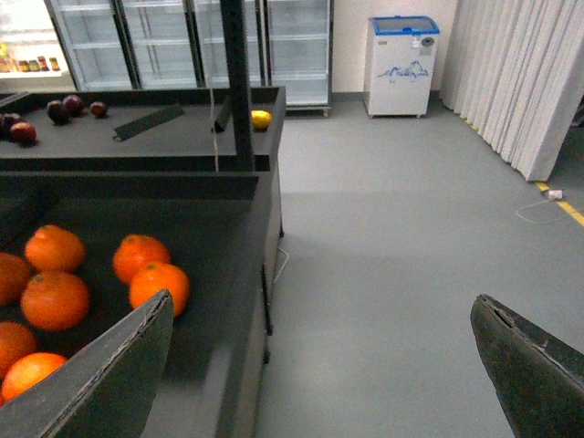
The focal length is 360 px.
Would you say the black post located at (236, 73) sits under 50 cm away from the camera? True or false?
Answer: false
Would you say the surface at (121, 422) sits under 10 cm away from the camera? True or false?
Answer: true
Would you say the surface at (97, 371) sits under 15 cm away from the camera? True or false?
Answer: true
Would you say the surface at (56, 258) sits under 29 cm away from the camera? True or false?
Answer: false
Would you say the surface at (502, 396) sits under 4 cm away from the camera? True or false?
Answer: false
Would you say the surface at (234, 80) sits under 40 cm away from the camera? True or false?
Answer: false
